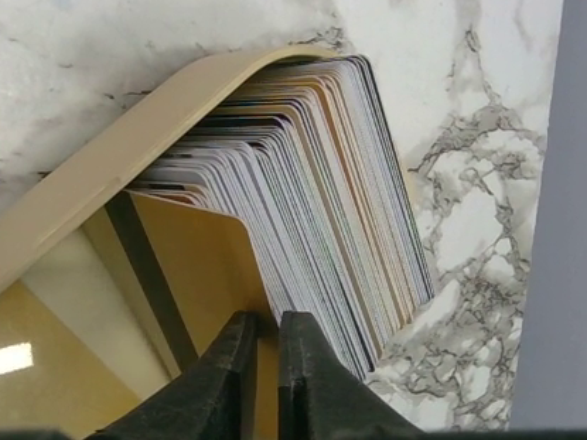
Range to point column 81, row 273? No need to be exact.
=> roughly 18 centimeters
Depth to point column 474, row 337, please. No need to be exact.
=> roughly 34 centimeters
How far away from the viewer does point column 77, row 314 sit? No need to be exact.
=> roughly 18 centimeters
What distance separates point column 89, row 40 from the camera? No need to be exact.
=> roughly 18 centimeters
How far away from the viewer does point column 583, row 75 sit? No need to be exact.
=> roughly 36 centimeters
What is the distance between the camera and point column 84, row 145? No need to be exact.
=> roughly 18 centimeters
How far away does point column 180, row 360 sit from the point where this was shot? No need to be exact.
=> roughly 19 centimeters
